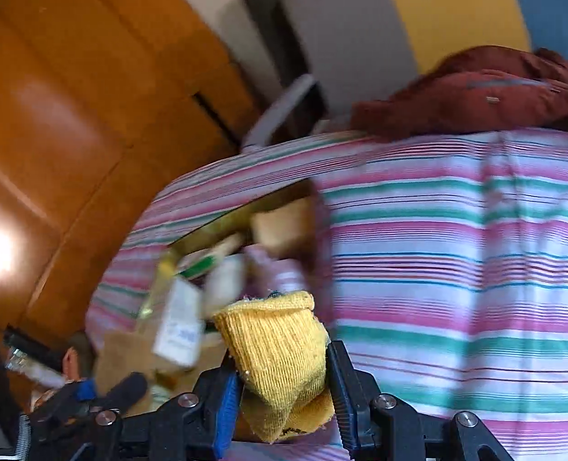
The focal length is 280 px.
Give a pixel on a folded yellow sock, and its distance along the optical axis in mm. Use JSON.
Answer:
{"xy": [277, 351], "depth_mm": 89}

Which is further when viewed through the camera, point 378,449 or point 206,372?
point 206,372

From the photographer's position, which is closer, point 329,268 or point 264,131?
point 329,268

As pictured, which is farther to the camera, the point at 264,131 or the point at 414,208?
the point at 264,131

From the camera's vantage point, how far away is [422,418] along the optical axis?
6.3 cm

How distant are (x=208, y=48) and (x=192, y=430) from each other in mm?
1489

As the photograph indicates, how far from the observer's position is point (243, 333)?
0.09 meters

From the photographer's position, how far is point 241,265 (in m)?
0.32

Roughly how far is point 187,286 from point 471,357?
301mm

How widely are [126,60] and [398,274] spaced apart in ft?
3.92

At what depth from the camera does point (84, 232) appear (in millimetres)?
760

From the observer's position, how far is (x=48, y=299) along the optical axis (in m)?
0.64

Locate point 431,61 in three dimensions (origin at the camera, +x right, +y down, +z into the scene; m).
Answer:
(0.436, -0.537, 0.648)

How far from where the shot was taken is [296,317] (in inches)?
3.82

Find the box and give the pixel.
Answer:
[241, 256]

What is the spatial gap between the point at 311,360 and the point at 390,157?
326 mm

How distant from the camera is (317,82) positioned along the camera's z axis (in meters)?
0.93

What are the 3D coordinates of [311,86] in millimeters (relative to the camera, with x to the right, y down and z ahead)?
(97, -531, 918)

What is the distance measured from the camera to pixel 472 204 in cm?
24.9
